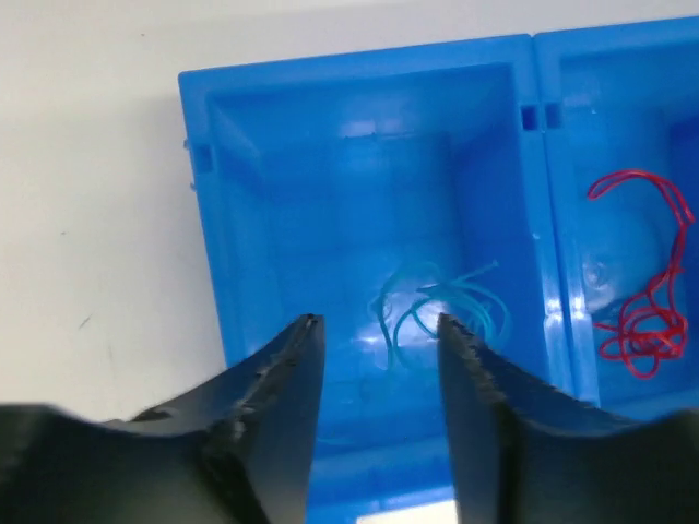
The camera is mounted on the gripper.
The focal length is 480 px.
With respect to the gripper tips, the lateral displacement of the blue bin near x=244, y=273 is 0.06 m to the left.
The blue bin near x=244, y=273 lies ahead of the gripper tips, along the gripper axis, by 0.06 m.
